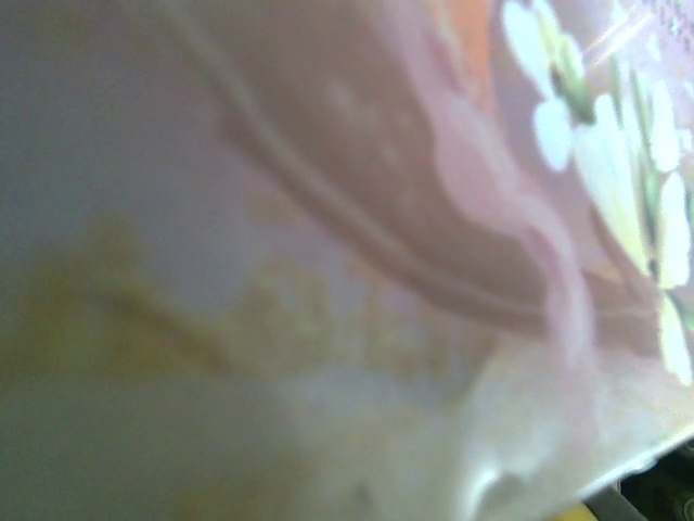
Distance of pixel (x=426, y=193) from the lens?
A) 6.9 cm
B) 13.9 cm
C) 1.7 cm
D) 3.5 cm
B
